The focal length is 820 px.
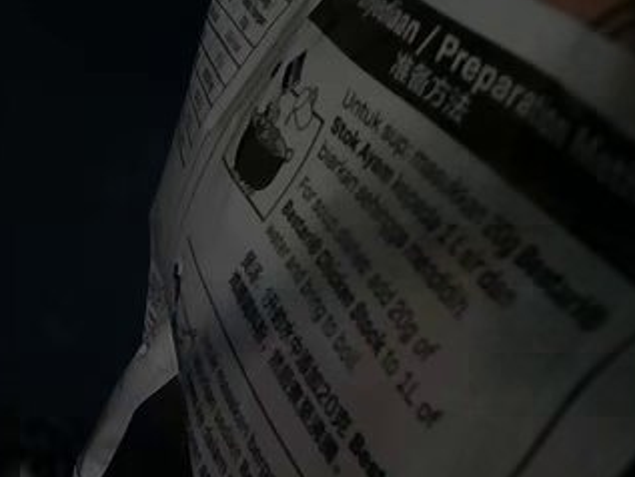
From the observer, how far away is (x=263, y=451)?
0.232 ft

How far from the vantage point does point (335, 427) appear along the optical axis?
66mm

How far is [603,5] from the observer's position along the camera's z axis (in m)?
0.07

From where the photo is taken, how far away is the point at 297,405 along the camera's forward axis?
0.07m

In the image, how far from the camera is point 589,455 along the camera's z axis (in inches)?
2.58

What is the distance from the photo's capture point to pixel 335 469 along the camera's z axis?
0.07m

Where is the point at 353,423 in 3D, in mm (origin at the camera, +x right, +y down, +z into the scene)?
(3, 15, 66)

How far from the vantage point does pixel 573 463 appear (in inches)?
2.60

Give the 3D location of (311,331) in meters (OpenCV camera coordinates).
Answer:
(-0.001, 0.008, 0.071)

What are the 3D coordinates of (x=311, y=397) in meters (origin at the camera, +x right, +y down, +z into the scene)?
(0.000, 0.013, 0.069)

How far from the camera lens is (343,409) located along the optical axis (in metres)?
0.07

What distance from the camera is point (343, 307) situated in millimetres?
70
